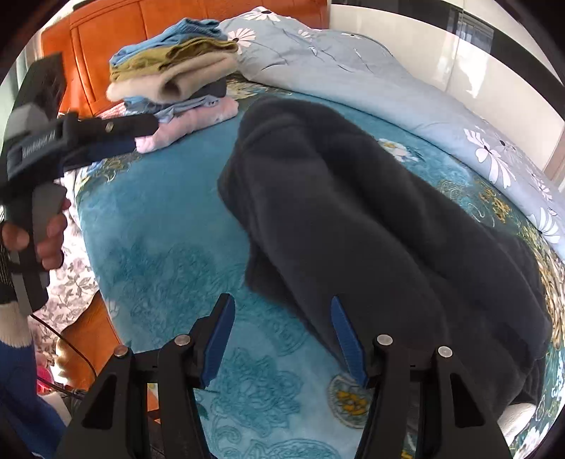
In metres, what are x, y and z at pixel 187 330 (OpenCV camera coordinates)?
(-0.092, 0.086, 0.185)

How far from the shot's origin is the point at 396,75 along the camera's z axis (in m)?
0.79

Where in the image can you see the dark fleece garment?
(371,219)

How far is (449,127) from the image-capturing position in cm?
37.3

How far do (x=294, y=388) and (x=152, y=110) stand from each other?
1.641 ft

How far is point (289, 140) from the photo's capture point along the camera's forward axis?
0.535 ft

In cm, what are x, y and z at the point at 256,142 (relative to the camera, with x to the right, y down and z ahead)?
(-2.0, -8.2, 16.3)

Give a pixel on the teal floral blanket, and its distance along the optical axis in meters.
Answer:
(159, 226), 0.257 meters

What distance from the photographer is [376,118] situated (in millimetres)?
472

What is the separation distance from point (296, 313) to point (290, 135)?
6.13 inches

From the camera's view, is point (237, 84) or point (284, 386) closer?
point (284, 386)

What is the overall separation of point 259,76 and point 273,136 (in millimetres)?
674

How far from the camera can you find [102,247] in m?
0.24

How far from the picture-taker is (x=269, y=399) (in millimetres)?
151

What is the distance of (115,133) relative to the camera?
95 mm

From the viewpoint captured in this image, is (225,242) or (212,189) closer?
(225,242)

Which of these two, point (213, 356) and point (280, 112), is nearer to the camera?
point (213, 356)

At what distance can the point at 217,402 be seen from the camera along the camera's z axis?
14.8 centimetres

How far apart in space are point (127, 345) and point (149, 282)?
3.11 inches
